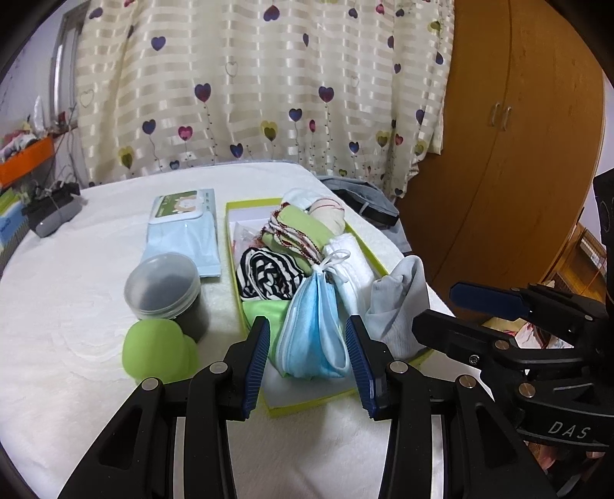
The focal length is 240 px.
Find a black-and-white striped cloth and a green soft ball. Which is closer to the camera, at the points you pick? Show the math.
Black-and-white striped cloth: pixel (267, 274), depth ≈ 21.0 cm
Green soft ball: pixel (156, 349), depth ≈ 12.3 cm
Depths: 12.3 < 21.0
Answer: green soft ball
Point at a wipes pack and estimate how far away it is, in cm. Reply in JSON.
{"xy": [182, 219], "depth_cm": 22.0}
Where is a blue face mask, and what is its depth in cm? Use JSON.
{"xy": [312, 349], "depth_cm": 16.4}
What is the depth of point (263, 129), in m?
0.695
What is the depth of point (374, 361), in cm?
8.2
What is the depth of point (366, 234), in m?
0.356
